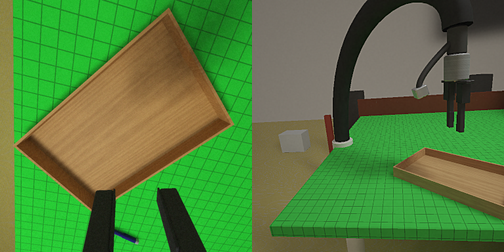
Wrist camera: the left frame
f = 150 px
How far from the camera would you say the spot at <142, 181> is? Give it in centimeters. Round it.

24 cm

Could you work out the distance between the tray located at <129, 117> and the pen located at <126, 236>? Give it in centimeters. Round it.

27 cm

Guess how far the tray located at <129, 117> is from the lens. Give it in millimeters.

233 mm

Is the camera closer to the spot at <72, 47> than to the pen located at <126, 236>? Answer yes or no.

Yes

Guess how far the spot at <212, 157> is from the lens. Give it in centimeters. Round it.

26 cm

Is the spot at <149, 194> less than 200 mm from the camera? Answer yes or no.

No

